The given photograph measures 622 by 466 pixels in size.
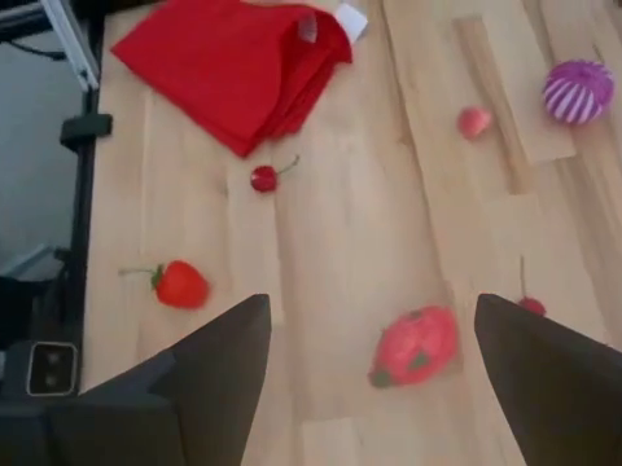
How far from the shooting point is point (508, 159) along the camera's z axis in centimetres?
36.3

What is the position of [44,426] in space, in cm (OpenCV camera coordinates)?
(-2.2, 1.6, 3.6)

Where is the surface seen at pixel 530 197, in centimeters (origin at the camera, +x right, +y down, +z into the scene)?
(18.9, -3.1, 34.7)

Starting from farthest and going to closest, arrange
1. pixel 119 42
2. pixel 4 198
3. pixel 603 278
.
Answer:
pixel 4 198
pixel 119 42
pixel 603 278

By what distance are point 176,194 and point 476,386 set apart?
326 millimetres

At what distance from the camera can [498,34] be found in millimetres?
406

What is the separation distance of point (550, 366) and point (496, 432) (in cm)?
27.4

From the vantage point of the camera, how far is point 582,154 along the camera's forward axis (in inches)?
13.71

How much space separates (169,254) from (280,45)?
232 millimetres

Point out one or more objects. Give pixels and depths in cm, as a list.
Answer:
- pink dragon fruit (416,346): 28.7 cm

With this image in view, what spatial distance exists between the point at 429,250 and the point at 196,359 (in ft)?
1.011

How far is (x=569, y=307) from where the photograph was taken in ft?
1.028

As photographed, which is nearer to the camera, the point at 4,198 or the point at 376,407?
the point at 376,407

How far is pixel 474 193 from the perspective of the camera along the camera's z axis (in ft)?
1.182

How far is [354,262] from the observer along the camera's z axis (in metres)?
0.366

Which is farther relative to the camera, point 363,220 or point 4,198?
point 4,198

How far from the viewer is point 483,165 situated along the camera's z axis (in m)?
0.367

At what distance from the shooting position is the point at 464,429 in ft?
0.999
